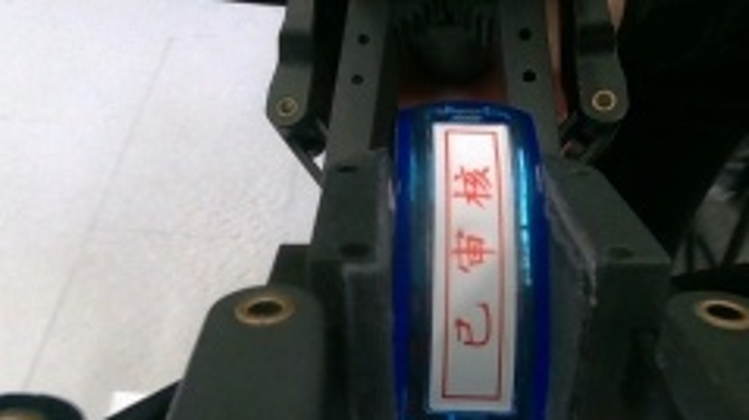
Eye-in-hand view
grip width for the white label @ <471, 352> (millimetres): 12
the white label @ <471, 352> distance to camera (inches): 4.1
